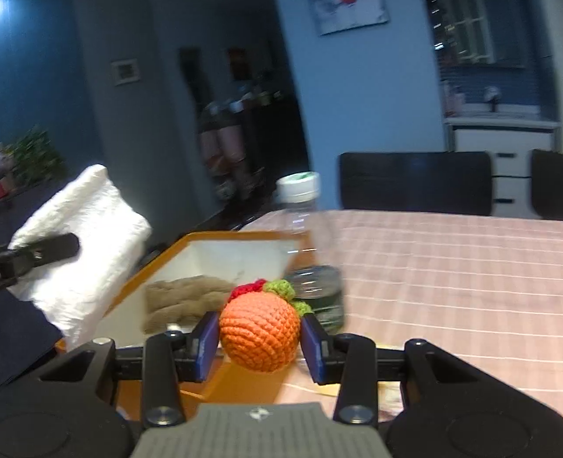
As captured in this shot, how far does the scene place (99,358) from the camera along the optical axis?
0.076 metres

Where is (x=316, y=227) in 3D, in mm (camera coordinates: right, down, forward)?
(31, -1, 292)

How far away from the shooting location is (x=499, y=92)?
179.8 cm

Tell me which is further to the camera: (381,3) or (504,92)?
(504,92)

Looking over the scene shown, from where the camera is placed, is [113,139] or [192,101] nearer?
[113,139]

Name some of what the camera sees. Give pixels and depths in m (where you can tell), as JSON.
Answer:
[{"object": "pink checked table", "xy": [463, 279], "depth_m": 0.456}, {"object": "orange-rimmed white box", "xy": [221, 253], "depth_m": 0.519}, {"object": "orange crocheted fruit", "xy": [259, 330], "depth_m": 0.122}, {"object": "clear plastic bottle", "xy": [310, 262]}]

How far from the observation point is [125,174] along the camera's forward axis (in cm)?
219.8

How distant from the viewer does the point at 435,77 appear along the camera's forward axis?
1.594m

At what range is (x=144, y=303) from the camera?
0.423 meters

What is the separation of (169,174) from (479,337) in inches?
102.23

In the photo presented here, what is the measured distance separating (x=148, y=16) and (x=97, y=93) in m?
0.914

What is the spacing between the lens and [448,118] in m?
1.726

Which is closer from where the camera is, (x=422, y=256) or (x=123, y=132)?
(x=422, y=256)

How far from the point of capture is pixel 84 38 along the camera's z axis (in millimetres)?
1727

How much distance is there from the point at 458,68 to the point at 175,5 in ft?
8.082

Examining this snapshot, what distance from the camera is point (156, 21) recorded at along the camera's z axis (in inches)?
89.35

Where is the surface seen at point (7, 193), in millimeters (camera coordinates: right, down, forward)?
(-1421, -202, 1270)

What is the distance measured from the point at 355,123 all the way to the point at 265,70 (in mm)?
2313
